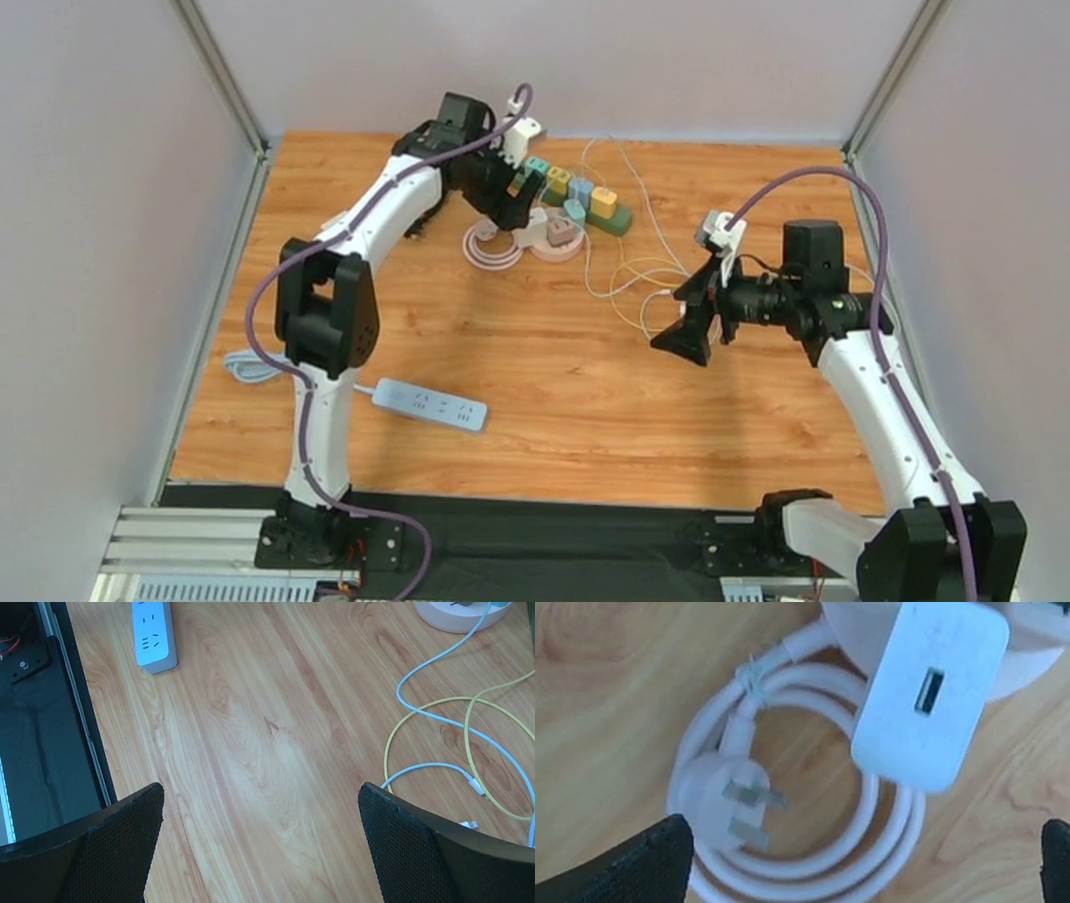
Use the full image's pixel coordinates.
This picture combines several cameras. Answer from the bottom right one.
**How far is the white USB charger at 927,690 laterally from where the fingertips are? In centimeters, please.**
right by 1.7cm

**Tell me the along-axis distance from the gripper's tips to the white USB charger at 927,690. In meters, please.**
0.046m

